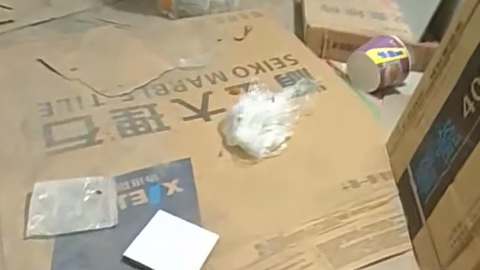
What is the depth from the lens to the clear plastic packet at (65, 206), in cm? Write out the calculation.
Edges: (27, 211), (117, 202)
True span parallel to the image plane ~ 15.1 cm
Span in pixels = sqrt((117 - 27)**2 + (211 - 202)**2) = 90 px
Focal length ~ 460 px
Depth = focal length * true span / span in pixels = 460 * 15.1 / 90 = 77.2 cm
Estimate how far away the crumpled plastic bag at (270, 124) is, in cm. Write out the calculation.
Edges: (302, 78), (255, 159)
True span parallel to the image plane ~ 21.4 cm
Span in pixels = sqrt((302 - 255)**2 + (159 - 78)**2) = 94 px
Depth = focal length * true span / span in pixels = 460 * 21.4 / 94 = 104.7 cm
